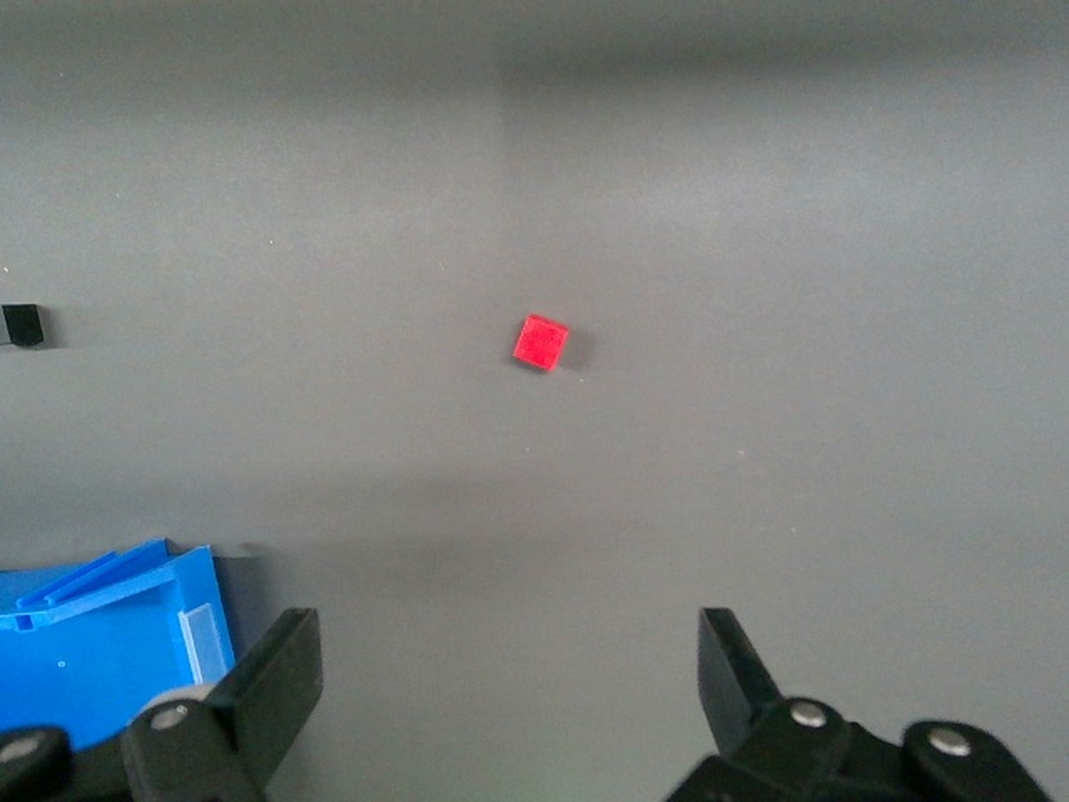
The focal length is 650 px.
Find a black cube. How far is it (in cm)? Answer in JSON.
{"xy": [20, 324], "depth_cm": 58.6}
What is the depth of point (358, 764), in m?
0.659
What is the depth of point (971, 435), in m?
0.549
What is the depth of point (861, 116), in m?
0.509
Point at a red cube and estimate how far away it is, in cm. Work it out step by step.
Pixel: (540, 341)
Opposite edges: (531, 366), (550, 319)
Size in pixels = √((550 - 531)² + (366 - 319)²) = 51 px
True size ≈ 4.2 cm
Distance from the camera = focal length × true size / size in pixels = 650 × 4.2 / 51 = 53.5 cm
